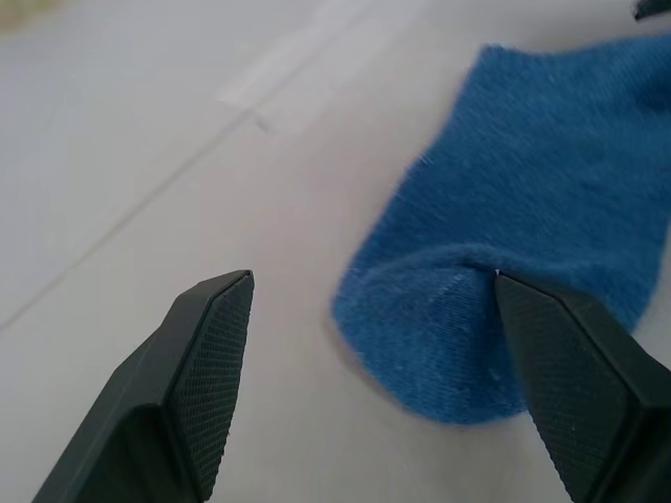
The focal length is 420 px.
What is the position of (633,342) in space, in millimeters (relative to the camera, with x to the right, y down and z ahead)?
(48, 14, 65)

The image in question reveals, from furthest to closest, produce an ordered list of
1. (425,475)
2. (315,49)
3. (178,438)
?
1. (315,49)
2. (425,475)
3. (178,438)

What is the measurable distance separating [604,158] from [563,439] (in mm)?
104

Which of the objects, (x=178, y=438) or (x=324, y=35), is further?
(x=324, y=35)

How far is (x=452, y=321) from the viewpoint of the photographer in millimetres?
102

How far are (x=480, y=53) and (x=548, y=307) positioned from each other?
15.6cm

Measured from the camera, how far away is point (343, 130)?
0.190m

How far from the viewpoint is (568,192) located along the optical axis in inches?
5.15

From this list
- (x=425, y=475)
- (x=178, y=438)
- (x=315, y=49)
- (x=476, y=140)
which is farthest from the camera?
(x=315, y=49)

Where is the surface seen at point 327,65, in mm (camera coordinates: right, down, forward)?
(-5, -102, 224)

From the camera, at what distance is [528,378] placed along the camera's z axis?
0.082 m

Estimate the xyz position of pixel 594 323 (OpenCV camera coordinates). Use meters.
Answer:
(0.043, 0.012, 0.069)

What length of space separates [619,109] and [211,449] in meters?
0.168

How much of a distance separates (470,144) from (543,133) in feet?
0.088

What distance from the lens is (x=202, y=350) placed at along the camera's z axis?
0.223 ft

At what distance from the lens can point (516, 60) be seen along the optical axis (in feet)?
0.596

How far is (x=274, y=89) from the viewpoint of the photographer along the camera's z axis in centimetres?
22.1

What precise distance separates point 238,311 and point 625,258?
105mm

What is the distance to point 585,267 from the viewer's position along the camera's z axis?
0.363ft

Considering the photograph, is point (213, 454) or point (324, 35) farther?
point (324, 35)

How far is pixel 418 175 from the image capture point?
5.64 inches

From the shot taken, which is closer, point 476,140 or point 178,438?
point 178,438

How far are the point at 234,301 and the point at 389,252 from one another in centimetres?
5.3
